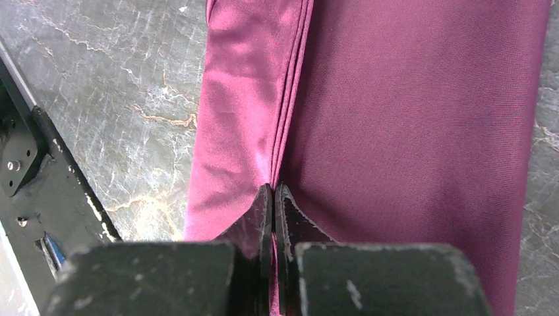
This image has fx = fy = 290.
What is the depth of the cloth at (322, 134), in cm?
14.2
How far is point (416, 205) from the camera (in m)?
0.131
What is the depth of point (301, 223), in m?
0.093
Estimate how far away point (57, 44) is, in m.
0.268
